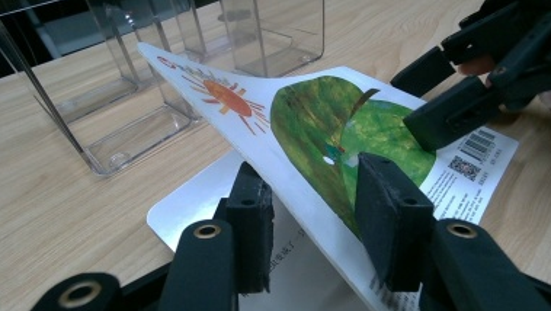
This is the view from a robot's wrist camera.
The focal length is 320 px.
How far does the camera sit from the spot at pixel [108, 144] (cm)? 25.3 cm.
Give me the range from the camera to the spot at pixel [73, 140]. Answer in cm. 20.0 cm.
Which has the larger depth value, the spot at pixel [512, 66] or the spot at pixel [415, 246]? The spot at pixel [512, 66].
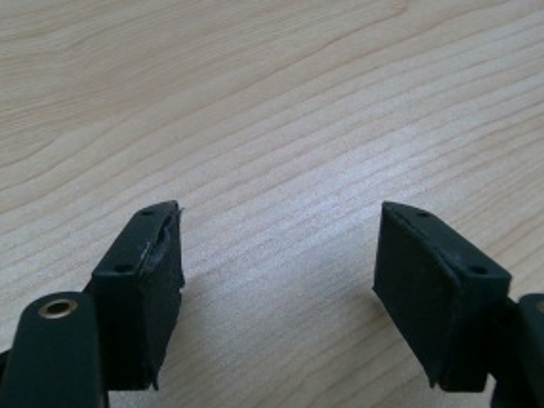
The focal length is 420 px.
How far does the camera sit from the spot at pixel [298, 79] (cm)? 15.9 cm.
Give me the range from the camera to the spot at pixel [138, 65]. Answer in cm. 16.0 cm.
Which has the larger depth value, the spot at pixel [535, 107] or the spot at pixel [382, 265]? The spot at pixel [535, 107].
